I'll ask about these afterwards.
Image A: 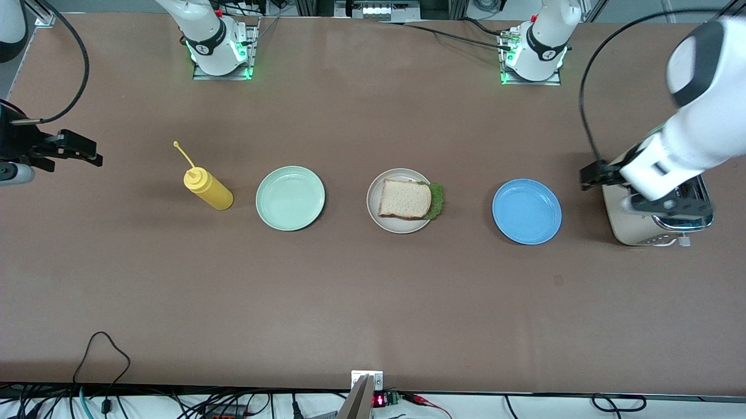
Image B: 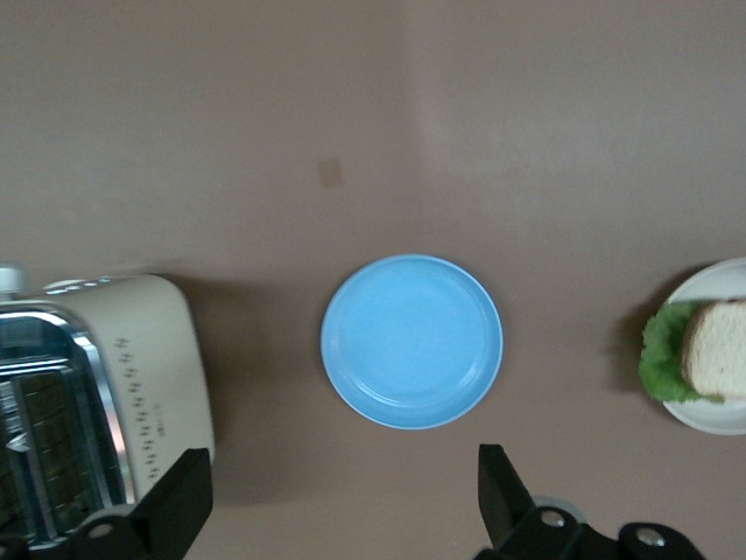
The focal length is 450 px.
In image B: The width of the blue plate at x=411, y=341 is 20 cm.
